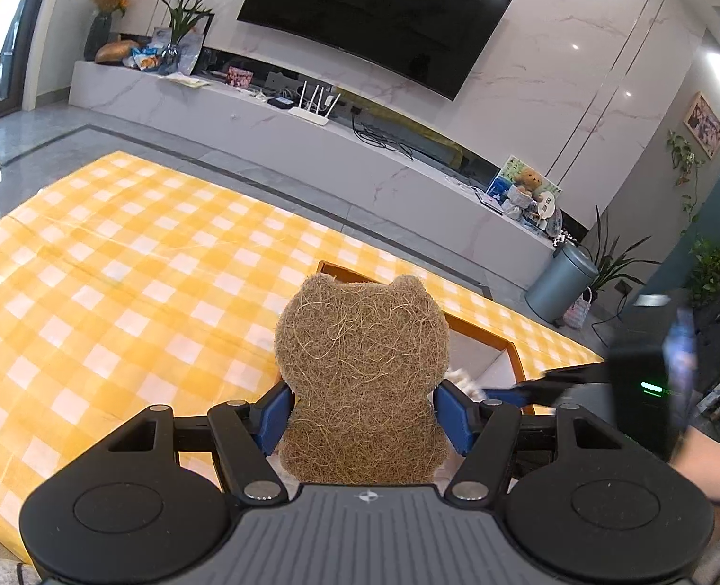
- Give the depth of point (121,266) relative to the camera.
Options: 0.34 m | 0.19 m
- 0.34 m
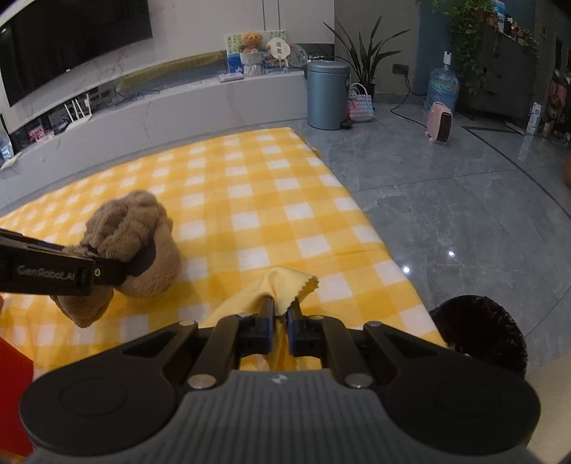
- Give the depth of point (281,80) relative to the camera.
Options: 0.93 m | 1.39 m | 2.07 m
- 1.39 m
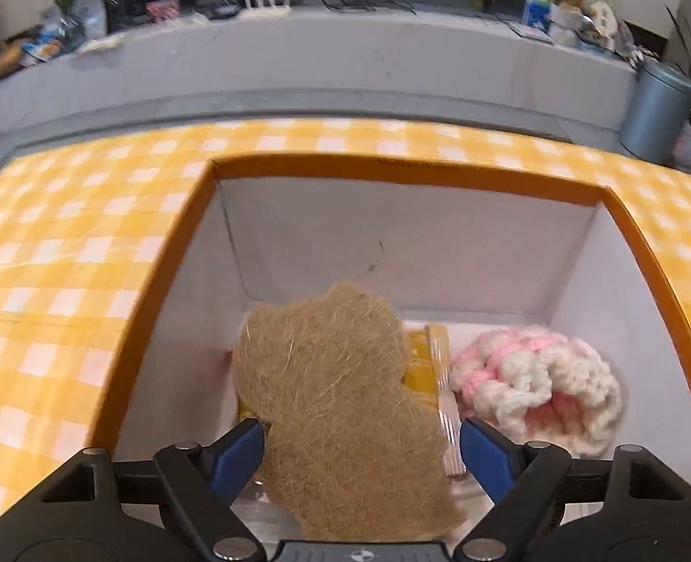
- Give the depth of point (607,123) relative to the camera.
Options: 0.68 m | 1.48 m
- 1.48 m
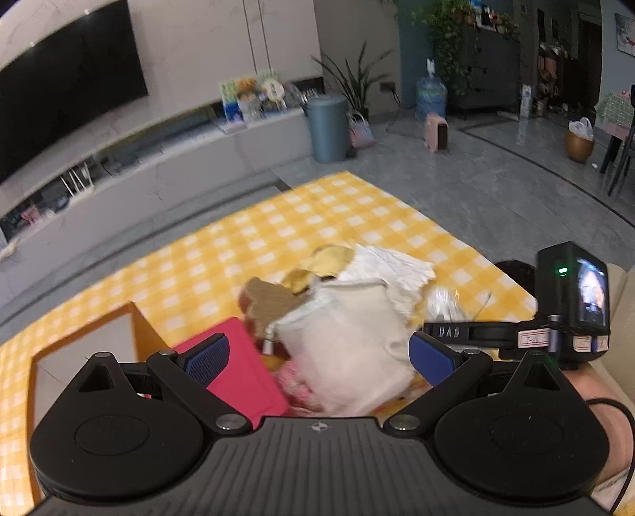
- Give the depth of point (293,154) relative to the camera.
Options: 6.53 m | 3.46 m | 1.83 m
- 1.83 m
